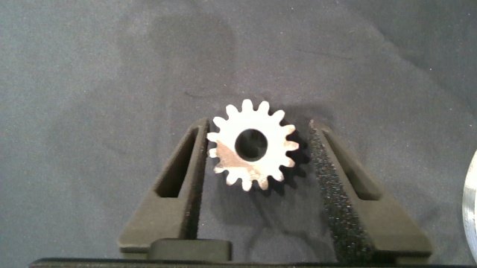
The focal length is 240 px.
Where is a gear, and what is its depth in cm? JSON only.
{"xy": [254, 145], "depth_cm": 13.2}
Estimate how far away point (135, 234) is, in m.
0.065
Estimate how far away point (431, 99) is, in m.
0.127
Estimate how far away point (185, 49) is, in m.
0.137
